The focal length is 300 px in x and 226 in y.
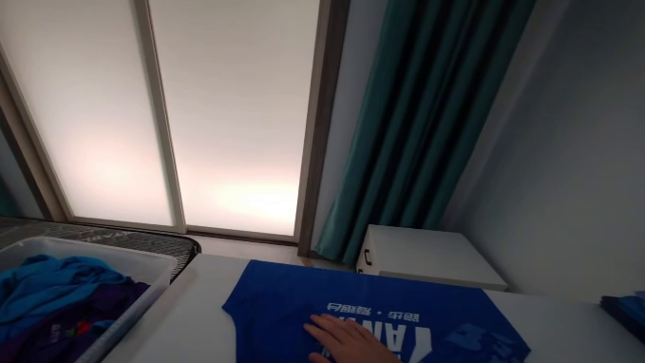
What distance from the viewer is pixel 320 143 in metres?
1.420

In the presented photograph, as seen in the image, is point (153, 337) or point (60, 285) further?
point (60, 285)

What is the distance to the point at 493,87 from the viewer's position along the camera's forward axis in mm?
1186

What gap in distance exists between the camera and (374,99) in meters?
1.195

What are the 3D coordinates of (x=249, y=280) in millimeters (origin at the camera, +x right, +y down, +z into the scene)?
(-135, 244, 517)

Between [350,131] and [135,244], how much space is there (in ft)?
3.269

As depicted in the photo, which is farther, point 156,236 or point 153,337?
point 156,236

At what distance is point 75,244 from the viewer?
0.482 metres

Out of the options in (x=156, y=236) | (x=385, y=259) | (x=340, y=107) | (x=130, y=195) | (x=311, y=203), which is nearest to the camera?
(x=156, y=236)

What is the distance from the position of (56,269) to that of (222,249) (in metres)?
1.428

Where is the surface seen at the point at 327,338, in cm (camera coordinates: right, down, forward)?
(0.7, 28.2, 38.2)

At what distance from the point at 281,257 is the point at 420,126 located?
3.975 ft

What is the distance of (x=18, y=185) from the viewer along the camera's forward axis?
5.656 feet

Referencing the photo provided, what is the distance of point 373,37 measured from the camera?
1137 millimetres

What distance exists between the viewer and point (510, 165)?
146.5cm

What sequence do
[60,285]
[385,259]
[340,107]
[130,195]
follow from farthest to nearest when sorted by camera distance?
[130,195] > [340,107] > [385,259] > [60,285]

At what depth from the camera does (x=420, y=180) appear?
134.6 cm

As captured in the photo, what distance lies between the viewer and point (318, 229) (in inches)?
62.33

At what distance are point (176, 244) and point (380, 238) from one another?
84.0 cm

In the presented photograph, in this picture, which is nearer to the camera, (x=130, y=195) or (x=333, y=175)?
(x=333, y=175)

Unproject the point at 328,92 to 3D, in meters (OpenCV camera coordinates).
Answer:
(0.013, -0.484, 1.314)

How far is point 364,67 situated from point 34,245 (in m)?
1.214

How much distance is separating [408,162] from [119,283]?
1.147 meters
